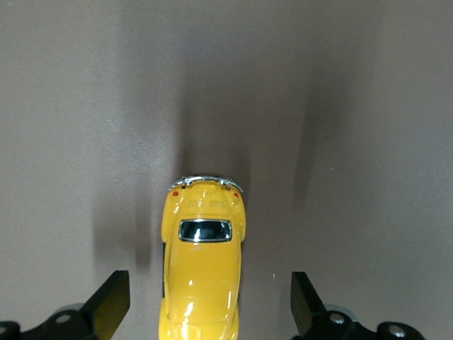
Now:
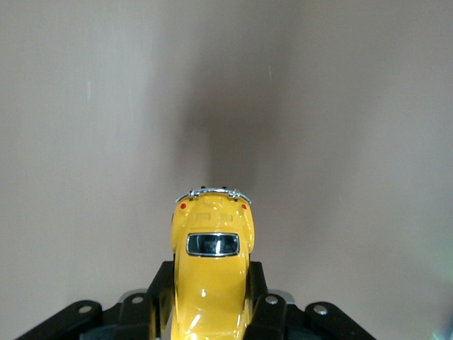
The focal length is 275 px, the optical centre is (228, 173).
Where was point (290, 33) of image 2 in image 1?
[299, 216]
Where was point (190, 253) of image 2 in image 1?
moved
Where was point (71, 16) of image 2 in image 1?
out of view
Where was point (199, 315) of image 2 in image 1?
moved
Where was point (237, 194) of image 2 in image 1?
moved
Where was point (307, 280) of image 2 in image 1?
out of view
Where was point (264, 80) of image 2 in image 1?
[270, 286]
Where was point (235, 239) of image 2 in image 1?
moved
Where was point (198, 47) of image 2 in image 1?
[159, 267]
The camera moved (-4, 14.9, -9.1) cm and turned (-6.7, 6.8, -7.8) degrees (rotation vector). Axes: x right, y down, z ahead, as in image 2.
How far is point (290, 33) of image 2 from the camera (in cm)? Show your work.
Same point in image 1: (299, 216)
Lens distortion: small
Without the rotation = (299, 216) rotated by (6.7, -6.8, 7.8) degrees = (260, 190)
Parallax in y = 190 - 33 = 157 px
Pixels from centre = 190 - 173 = 17 px
Depth = (focal length * move down - pixels from centre * move ahead) / parallax = (275 * 14.9 - 17 * (-9.1)) / 157 = (4097.5 - (-154.7)) / 157 = 4252.2 / 157 = 27.1 cm
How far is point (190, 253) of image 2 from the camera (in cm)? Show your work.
Same point in image 1: it moved, so can't triangulate
Depth: about 13.0 cm
